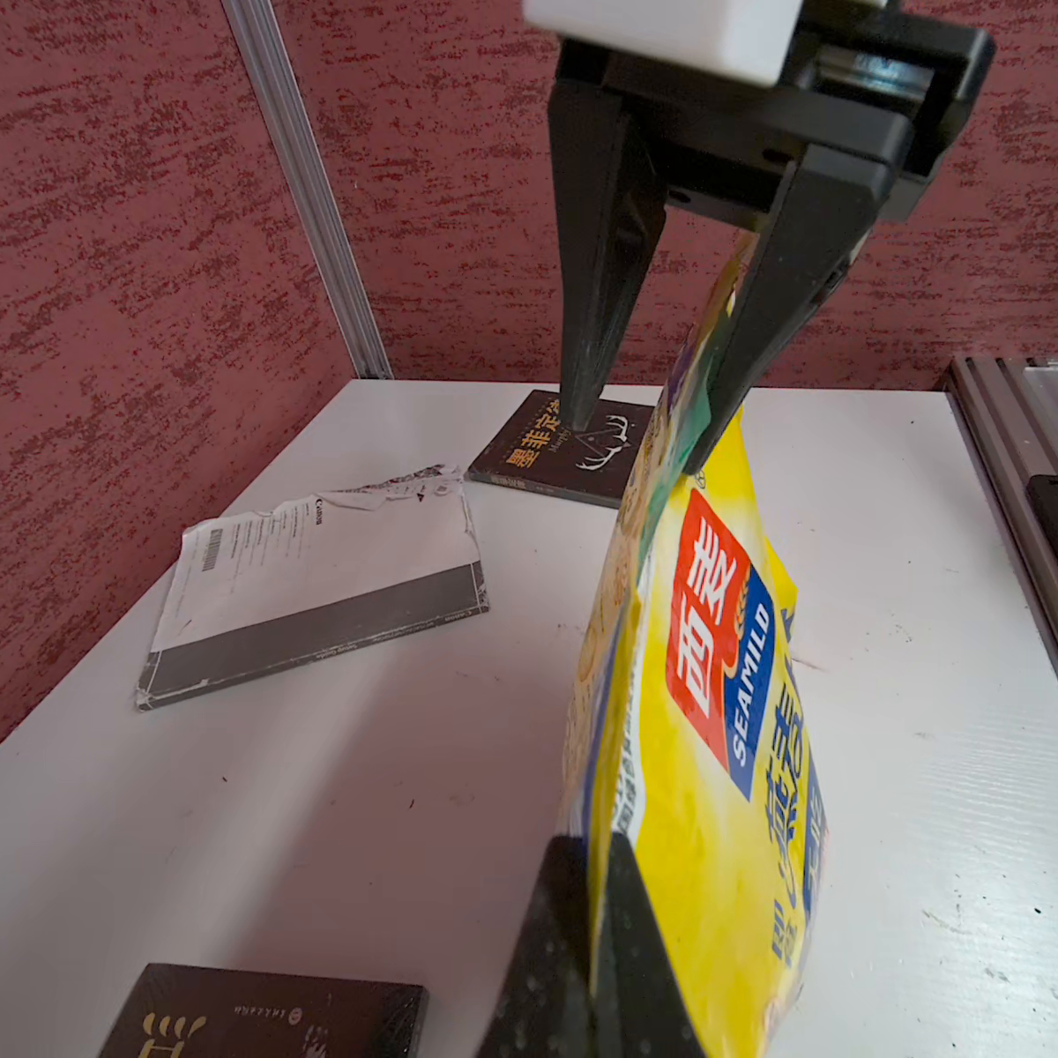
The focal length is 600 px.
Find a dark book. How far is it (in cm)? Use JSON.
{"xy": [197, 1011], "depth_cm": 28.2}
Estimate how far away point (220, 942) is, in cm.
31.5
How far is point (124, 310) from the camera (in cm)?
50.8
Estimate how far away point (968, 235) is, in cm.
58.9
